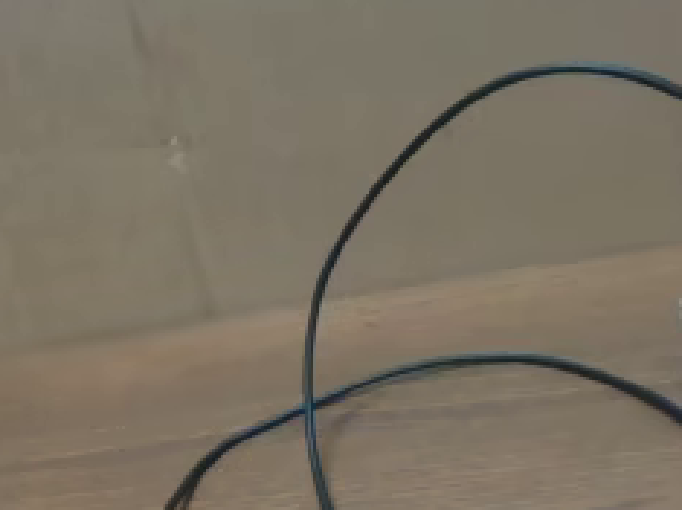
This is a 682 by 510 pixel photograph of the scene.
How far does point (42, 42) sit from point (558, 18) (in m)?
0.319

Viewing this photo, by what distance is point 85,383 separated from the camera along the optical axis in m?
0.599

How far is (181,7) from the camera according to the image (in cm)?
58.9

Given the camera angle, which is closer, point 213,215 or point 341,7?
point 341,7

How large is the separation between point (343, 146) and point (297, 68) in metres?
0.057

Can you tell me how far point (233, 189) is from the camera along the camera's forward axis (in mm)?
627

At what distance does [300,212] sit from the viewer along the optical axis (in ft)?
2.066

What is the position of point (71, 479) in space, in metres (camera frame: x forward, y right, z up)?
(0.490, -0.145, -0.121)

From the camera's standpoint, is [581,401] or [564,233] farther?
[564,233]

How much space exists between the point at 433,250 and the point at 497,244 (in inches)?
1.63

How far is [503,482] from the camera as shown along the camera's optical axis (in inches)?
16.37

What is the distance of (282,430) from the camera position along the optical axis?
0.496 metres

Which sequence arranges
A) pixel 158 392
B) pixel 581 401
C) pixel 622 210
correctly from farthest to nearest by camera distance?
pixel 622 210 → pixel 158 392 → pixel 581 401

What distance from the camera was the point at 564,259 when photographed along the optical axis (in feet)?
2.055

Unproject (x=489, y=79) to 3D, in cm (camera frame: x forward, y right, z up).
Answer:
(59.2, 8.9, 10.6)

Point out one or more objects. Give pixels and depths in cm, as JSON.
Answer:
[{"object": "brown cardboard wall", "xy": [239, 24], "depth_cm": 59.1}]

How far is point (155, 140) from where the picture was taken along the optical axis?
61.9 cm

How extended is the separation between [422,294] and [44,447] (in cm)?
25.6
